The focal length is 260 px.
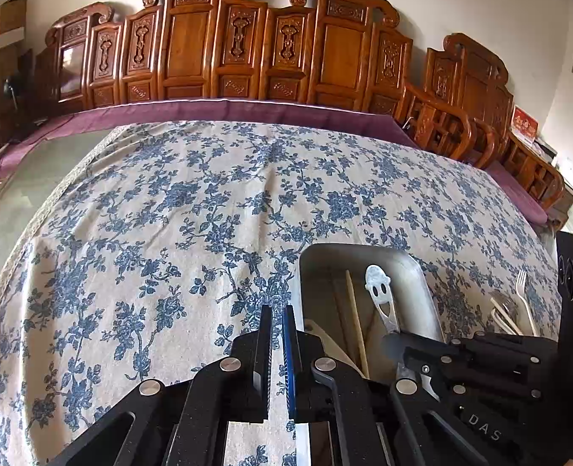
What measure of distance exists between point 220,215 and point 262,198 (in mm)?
64

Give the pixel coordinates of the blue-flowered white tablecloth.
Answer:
[193,223]

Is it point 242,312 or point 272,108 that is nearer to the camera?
point 242,312

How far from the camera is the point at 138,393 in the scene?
0.058 meters

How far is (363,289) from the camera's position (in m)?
0.263

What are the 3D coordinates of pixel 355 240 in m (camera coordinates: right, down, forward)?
(0.086, 0.008, 0.320)

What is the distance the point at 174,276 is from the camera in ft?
0.810

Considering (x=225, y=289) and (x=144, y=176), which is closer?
(x=225, y=289)

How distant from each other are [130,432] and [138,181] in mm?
388

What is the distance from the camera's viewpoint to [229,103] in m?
0.969

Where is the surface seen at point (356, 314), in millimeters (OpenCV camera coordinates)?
(69, 79, 239)

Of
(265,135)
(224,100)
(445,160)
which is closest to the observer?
(265,135)

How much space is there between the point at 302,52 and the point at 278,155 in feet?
2.794

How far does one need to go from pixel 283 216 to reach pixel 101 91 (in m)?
1.332

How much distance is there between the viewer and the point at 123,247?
26.1cm

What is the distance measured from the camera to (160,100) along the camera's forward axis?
102.9cm

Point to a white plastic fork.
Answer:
[521, 294]

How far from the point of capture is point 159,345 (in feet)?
0.633

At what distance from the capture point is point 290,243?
0.302 meters
